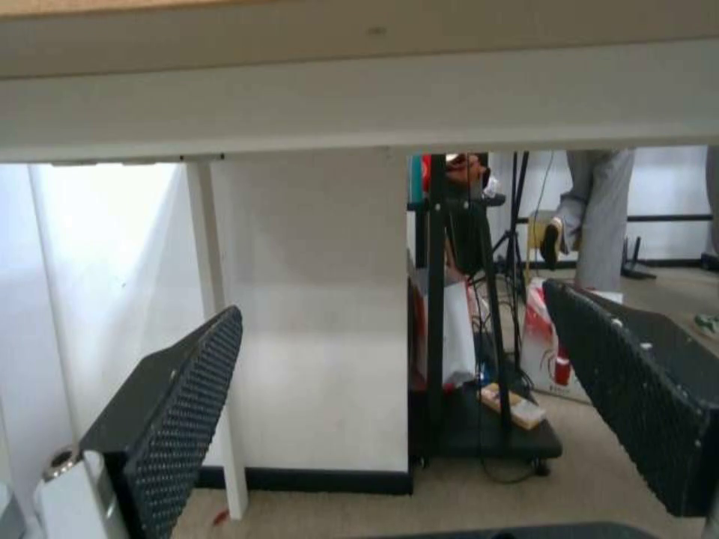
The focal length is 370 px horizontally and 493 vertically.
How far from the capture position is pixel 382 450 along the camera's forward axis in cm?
93.9

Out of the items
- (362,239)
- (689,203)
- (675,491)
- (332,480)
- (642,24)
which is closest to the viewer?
(675,491)

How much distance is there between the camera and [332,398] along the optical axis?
91.8 cm

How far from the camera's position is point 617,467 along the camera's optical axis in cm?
102.0

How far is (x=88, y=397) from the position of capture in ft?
3.15

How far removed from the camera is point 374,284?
861 mm

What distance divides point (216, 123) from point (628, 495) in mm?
1147

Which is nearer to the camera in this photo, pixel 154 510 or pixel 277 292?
pixel 154 510

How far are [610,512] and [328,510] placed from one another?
2.240ft

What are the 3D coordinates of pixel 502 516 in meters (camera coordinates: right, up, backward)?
(0.337, -0.438, -0.888)

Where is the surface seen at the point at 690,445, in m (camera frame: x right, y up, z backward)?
(0.059, -0.023, -0.067)

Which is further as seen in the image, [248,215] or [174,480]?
[248,215]

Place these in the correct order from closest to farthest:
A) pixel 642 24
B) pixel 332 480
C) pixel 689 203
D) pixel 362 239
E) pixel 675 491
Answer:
pixel 675 491
pixel 642 24
pixel 362 239
pixel 332 480
pixel 689 203

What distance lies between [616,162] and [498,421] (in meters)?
1.27

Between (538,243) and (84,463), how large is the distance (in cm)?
225.9

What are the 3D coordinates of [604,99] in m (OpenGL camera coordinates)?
(0.154, 0.085, -0.234)

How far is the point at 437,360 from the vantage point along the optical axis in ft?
3.32

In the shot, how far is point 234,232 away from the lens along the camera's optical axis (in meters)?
0.85

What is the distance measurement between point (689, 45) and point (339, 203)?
0.66 metres

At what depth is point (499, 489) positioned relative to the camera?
963 mm

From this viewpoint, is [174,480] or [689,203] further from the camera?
[689,203]

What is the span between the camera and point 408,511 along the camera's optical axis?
0.91 metres

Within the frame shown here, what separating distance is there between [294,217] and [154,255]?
355 millimetres
